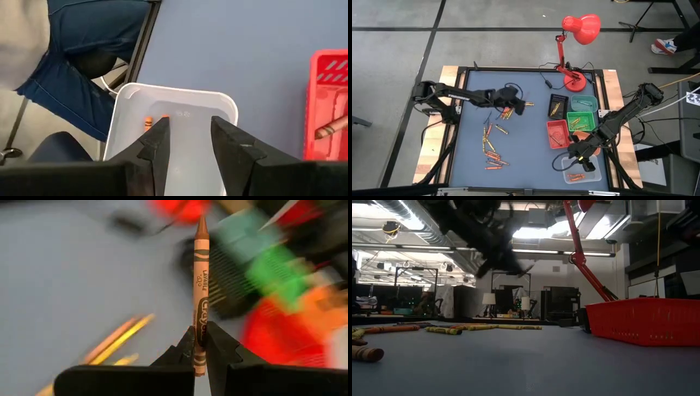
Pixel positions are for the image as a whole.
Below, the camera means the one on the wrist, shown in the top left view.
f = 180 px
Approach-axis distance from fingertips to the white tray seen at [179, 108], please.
11.7 cm
